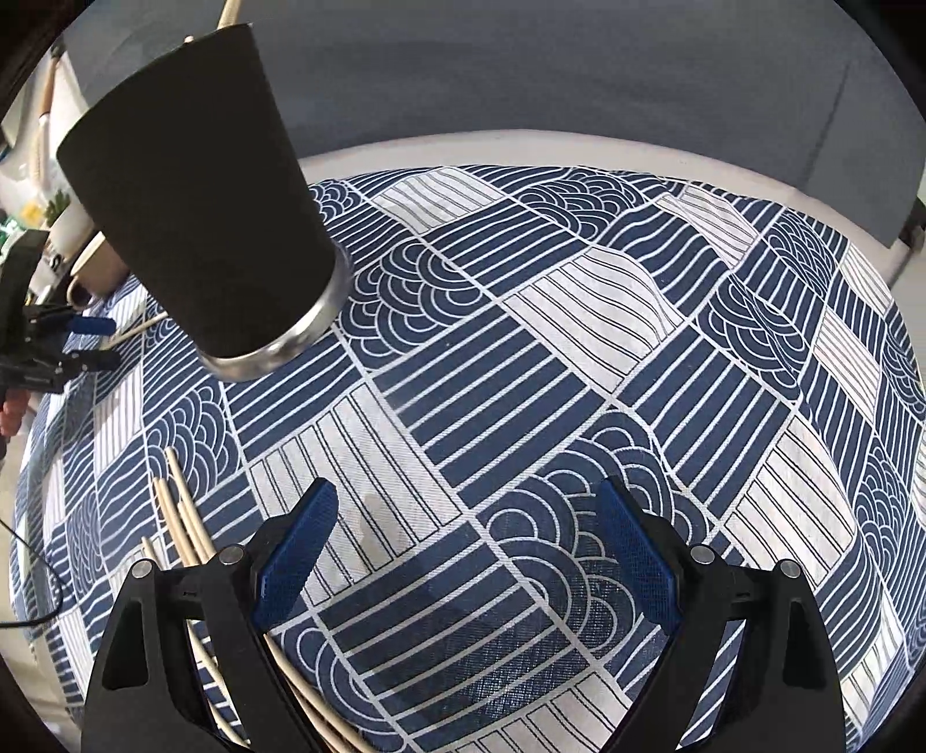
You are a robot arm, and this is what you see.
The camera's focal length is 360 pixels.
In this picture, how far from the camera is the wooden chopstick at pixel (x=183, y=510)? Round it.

13 centimetres

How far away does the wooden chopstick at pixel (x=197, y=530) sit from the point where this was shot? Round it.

13 centimetres

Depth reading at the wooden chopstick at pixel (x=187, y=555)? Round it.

12 centimetres

